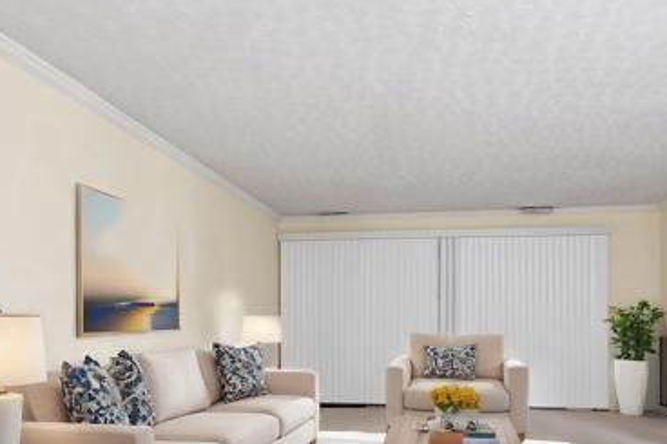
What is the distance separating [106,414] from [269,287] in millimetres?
4872

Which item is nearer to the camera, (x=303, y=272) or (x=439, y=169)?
(x=439, y=169)

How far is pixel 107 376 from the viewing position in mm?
3497

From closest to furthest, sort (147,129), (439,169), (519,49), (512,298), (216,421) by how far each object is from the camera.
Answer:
(519,49) → (216,421) → (147,129) → (439,169) → (512,298)

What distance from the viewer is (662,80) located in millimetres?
3576

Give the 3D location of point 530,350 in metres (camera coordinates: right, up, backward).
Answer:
(2.38, -1.55, -7.67)

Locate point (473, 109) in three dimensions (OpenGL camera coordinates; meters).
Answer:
(0.91, 0.72, -4.17)

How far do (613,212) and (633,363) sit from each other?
1.83 metres

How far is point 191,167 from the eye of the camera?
5674 mm

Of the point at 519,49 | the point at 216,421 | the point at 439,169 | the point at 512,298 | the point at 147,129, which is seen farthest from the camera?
the point at 512,298

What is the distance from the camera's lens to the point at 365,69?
11.6 ft

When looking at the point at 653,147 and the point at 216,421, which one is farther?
the point at 653,147

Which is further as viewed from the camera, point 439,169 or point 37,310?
point 439,169

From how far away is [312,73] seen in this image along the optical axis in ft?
11.9

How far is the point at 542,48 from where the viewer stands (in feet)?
10.5

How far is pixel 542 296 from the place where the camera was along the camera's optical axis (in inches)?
303

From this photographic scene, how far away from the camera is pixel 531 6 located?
9.12ft

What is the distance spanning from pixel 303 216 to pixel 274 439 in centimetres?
442

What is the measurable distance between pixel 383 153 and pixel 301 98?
4.54 feet

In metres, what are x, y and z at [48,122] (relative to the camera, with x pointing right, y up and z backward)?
(-1.58, 0.55, -3.77)

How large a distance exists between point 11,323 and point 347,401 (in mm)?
5837

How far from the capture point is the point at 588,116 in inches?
169

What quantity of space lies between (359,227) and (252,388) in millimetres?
3589
